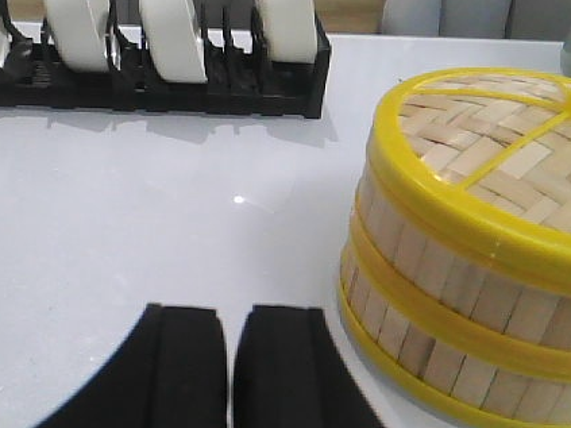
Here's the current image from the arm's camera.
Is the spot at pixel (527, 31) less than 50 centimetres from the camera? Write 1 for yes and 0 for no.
0

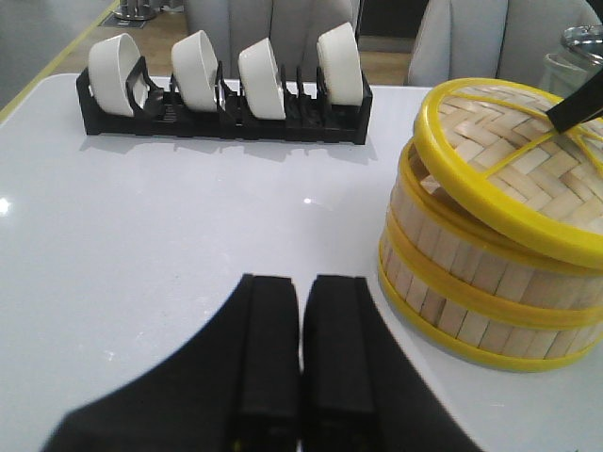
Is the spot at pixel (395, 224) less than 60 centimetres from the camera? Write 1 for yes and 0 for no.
1

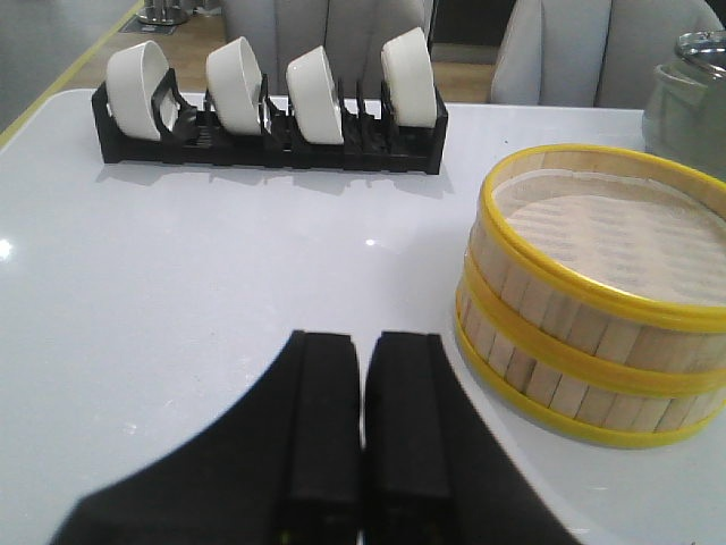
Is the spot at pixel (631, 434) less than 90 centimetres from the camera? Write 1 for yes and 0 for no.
1

